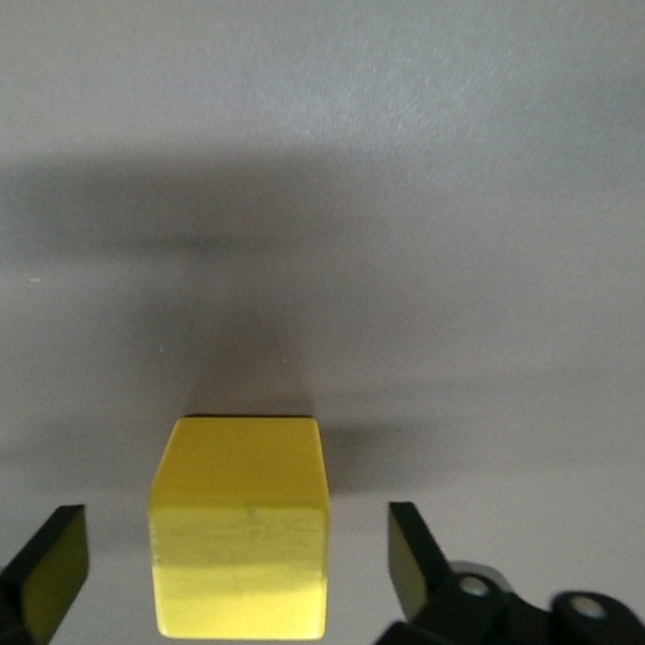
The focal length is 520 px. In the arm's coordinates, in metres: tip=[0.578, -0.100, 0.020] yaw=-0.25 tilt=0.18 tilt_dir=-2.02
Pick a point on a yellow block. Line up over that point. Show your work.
Yellow block: pixel (239, 489)
Spot straight below the gripper: (237, 513)
Offset right in the image ~ 0.002 m
Offset up in the image ~ 0.019 m
Image right, in the arm's axes = (cos(yaw), sin(yaw)) = (cos(-0.25), sin(-0.25)) = (0.969, -0.247)
Image up, in the arm's axes = (-sin(yaw), cos(yaw)) = (0.247, 0.969)
Move = offset right * image right + offset up * image up = 0.002 * (0.969, -0.247) + 0.019 * (0.247, 0.969) = (0.007, 0.018) m
Goal = tip + move = (0.578, -0.100) + (0.007, 0.018) = (0.585, -0.082) m
Distance to move = sqrt(0.007**2 + 0.018**2) = 0.019 m
Lined up before the move (within 0.02 m)? 0.019 < 0.02, so yes
